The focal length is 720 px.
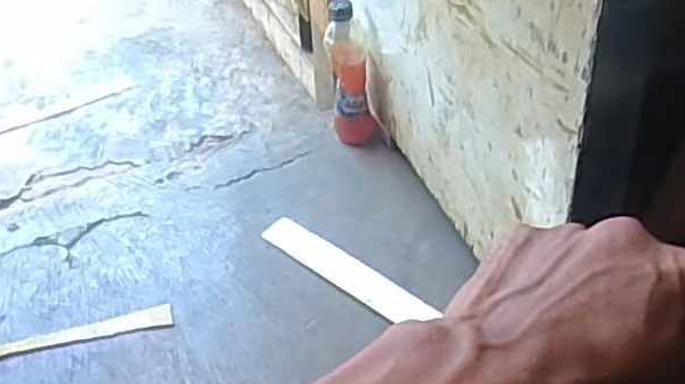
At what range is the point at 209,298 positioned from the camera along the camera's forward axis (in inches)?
35.28

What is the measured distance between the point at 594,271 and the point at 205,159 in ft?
2.98

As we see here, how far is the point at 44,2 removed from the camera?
5.690ft

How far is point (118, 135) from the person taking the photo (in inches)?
53.07

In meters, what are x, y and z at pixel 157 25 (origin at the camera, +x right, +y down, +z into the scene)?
(-0.414, -0.370, 1.619)

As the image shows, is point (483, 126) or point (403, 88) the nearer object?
point (483, 126)

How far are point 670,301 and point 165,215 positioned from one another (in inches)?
33.35

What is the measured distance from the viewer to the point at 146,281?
91.7 cm

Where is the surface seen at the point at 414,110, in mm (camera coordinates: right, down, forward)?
(90, -102, 913)

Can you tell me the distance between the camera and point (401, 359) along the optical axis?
216mm

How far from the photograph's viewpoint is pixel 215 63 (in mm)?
1490

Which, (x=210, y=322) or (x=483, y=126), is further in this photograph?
(x=210, y=322)

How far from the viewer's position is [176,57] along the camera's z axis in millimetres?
1516

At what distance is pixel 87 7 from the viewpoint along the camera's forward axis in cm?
169.5

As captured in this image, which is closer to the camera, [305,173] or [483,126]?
[483,126]

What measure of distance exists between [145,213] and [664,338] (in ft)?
2.86

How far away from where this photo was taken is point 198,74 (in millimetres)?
1467

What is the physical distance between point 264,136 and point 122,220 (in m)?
0.26

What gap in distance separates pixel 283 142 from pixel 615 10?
0.67 meters

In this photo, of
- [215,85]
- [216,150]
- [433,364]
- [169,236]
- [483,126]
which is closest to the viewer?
[433,364]

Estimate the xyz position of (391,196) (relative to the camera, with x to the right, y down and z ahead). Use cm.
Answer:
(6.8, 0.6, 99.7)

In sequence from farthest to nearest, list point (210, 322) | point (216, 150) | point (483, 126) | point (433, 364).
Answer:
point (216, 150) → point (210, 322) → point (483, 126) → point (433, 364)

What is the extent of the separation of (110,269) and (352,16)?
1.534 ft
